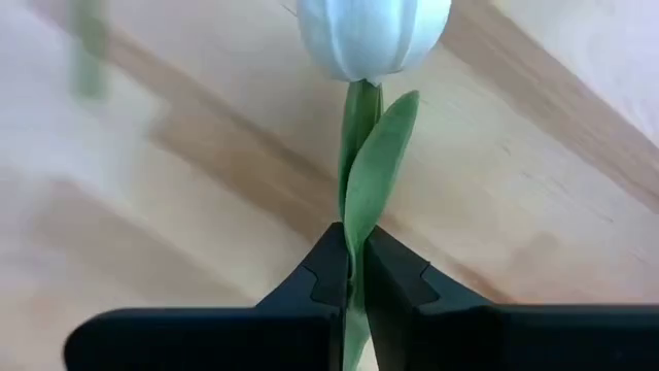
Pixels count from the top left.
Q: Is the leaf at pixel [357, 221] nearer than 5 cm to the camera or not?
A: No.
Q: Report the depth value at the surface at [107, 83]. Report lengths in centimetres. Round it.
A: Around 12 cm.
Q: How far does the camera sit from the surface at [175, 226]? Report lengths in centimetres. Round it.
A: Around 13 cm.
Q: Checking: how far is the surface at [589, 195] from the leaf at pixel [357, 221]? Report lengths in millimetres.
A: My estimate is 89 mm.
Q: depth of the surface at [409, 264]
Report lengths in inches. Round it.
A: Around 3 in.
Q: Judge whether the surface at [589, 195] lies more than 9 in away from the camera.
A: No.
